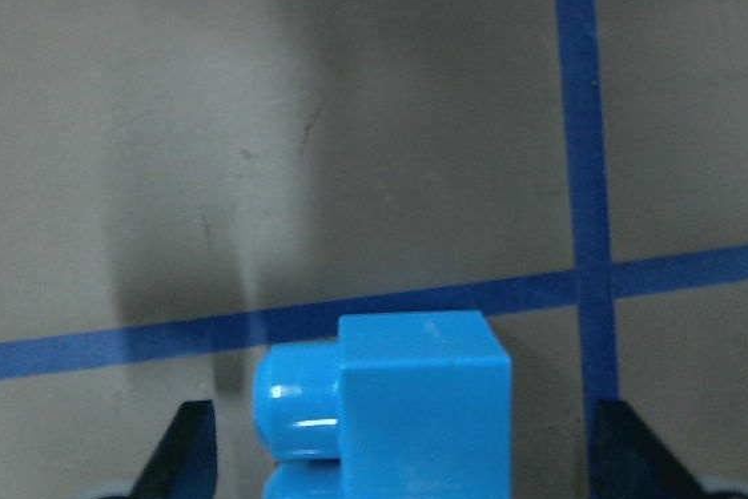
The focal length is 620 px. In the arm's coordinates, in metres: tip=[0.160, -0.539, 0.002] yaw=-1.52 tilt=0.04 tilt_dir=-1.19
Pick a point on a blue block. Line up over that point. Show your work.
Blue block: pixel (402, 399)
Where the gripper would land: (408, 410)
Error right in the image ~ -0.003 m
Error up in the image ~ 0.013 m
Image right, in the arm's axes = (cos(yaw), sin(yaw)) = (cos(-1.52), sin(-1.52)) = (0.051, -0.999)
Image up, in the arm's axes = (-sin(yaw), cos(yaw)) = (0.999, 0.051)
Move = error right * image right + error up * image up = -0.003 * (0.051, -0.999) + 0.013 * (0.999, 0.051) = (0.013, 0.004) m
New position = tip + move = (0.160, -0.539) + (0.013, 0.004) = (0.173, -0.535) m
Length of the move = sqrt(0.013**2 + 0.004**2) = 0.014 m
Lined up before the move (within 0.02 m)? 0.014 < 0.02, so yes
